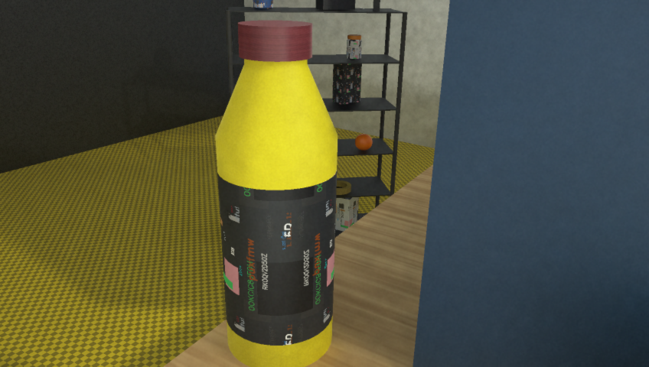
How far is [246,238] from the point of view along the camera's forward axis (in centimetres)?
22.1

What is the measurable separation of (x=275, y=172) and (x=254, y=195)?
13 mm

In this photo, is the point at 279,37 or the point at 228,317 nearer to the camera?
the point at 279,37

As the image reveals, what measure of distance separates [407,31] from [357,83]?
54.67 inches

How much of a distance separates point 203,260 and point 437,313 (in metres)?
1.972

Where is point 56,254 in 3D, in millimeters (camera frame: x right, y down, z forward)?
(-1087, 290, 2125)

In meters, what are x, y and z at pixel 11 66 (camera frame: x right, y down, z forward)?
(-1.715, -0.643, 2.871)

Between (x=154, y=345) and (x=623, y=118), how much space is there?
65.42 inches

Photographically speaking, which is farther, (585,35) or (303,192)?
(303,192)

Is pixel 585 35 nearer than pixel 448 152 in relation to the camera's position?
Yes

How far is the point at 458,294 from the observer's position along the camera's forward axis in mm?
218

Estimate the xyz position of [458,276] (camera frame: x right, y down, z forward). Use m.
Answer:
(0.055, 0.038, 0.216)

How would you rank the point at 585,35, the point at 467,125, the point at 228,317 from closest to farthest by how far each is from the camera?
1. the point at 585,35
2. the point at 467,125
3. the point at 228,317

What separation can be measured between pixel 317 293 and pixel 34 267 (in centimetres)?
213.6

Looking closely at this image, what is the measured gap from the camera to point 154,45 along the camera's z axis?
11.749ft

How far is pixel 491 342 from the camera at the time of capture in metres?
0.218

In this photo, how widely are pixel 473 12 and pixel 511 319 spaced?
0.120 m

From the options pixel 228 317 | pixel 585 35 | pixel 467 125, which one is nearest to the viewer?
pixel 585 35

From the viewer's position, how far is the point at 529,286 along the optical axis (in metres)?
0.203

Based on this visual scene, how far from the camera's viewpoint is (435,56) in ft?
10.993

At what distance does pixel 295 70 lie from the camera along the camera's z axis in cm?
20.8

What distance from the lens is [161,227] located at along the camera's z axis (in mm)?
2371

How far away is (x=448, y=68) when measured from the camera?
0.624 ft
